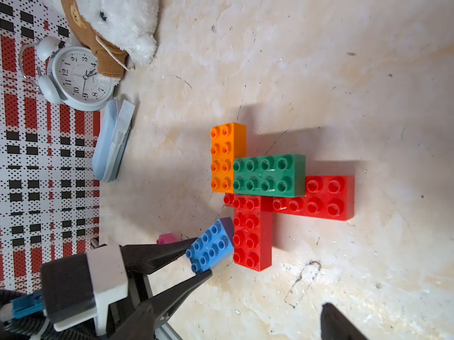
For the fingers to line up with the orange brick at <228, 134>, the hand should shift 0.6 cm to the left.
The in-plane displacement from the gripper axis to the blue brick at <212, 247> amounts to 2.2 cm to the left and 5.9 cm down.
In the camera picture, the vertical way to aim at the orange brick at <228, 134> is up.
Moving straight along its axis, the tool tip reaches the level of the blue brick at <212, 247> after 11.6 cm.
